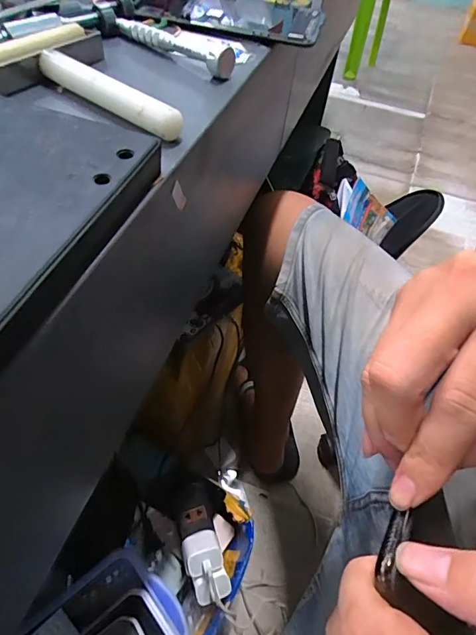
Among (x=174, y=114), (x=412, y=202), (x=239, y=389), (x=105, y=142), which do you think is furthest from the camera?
(x=412, y=202)

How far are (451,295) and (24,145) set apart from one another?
0.190 meters

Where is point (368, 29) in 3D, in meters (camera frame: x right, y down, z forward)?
(0.593, -1.305, 1.877)

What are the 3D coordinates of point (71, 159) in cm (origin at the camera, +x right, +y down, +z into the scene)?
(-6.9, -6.6, 17.2)

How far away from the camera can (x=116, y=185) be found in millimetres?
166

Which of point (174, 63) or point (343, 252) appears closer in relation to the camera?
point (174, 63)

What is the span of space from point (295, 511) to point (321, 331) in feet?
1.515

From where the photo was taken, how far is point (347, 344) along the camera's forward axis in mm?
444

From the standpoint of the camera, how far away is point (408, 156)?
1.612 metres

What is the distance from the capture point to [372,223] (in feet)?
3.299

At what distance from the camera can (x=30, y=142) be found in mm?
179

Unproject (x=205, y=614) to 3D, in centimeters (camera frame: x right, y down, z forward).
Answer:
(-4.1, 36.7, 51.3)

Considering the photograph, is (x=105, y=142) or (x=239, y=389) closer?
(x=105, y=142)

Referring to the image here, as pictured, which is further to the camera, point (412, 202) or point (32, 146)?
point (412, 202)

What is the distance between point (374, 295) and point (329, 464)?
19.90 inches

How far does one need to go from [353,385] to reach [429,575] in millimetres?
279

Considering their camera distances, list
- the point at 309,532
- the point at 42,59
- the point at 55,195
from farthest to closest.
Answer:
the point at 309,532 → the point at 42,59 → the point at 55,195

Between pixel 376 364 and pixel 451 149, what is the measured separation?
1.757 metres

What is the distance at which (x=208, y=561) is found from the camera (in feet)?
1.613

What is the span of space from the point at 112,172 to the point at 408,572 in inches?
7.70

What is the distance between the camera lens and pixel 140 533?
0.545 meters

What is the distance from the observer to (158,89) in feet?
0.876

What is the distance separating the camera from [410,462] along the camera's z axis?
0.580 feet
